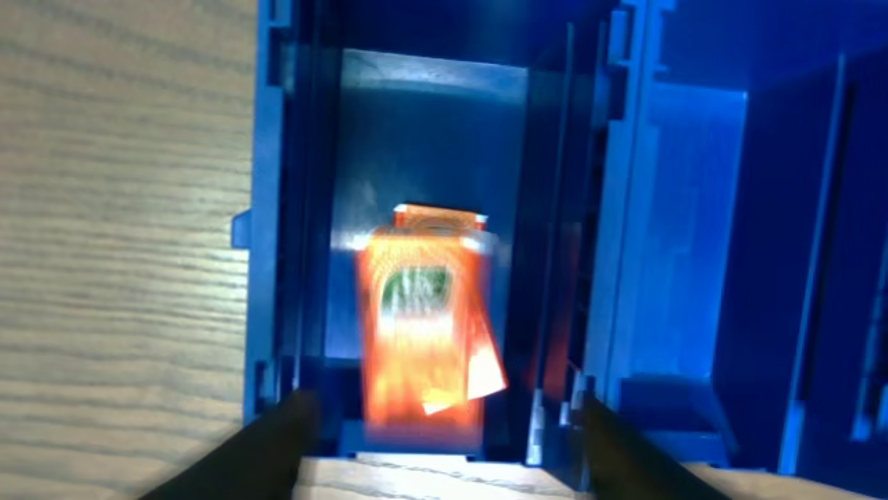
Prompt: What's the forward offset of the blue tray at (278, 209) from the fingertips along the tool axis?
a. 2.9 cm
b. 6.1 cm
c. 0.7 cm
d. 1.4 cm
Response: a. 2.9 cm

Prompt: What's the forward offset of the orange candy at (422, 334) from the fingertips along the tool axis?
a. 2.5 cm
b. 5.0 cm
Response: b. 5.0 cm

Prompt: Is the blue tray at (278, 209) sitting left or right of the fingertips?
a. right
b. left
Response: b. left

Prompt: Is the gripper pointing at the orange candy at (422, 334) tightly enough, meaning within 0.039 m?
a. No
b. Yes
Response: b. Yes

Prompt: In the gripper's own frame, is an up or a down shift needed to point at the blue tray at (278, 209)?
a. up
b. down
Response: a. up

